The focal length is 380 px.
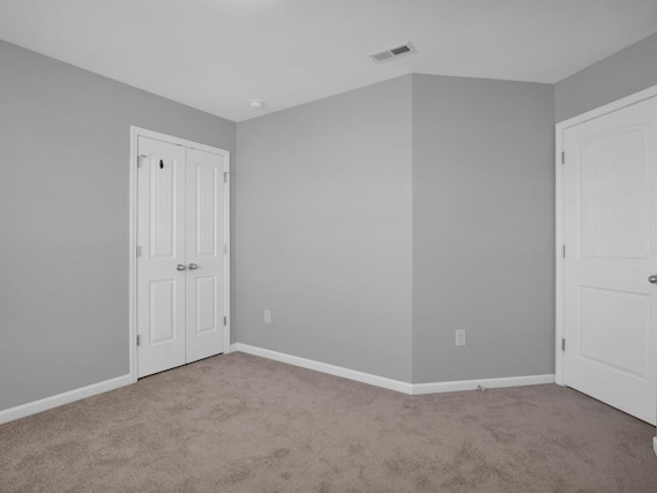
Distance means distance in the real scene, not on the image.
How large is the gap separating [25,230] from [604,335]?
417 centimetres

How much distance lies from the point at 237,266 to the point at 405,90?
2450 millimetres

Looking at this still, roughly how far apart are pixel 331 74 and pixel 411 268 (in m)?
1.66

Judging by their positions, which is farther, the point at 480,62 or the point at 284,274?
the point at 284,274

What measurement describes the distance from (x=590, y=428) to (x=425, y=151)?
2.19 metres

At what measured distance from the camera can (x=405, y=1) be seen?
2.13 m

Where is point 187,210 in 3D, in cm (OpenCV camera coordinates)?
(-136, -34, 366)

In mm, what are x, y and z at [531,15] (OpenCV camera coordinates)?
(1189, -1352, 2248)

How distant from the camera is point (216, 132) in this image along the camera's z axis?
395 cm

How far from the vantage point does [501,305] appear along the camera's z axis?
3.14 meters

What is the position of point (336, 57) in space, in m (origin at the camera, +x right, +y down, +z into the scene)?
(0.06, -1.36, 2.75)

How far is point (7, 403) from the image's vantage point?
249 centimetres

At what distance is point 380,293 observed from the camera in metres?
3.20

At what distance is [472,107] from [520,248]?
1213 millimetres

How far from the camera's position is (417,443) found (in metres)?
2.24

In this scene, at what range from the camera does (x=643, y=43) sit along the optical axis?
250 cm

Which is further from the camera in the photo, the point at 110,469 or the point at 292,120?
the point at 292,120

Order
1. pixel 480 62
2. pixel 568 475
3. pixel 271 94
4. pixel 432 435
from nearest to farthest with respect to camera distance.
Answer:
pixel 568 475, pixel 432 435, pixel 480 62, pixel 271 94

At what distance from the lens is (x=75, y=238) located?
2.85 m

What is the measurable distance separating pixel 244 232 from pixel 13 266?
202 centimetres

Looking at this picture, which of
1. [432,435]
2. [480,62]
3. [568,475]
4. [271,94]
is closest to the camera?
[568,475]

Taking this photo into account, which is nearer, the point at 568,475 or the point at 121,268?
the point at 568,475

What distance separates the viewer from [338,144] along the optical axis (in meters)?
3.44
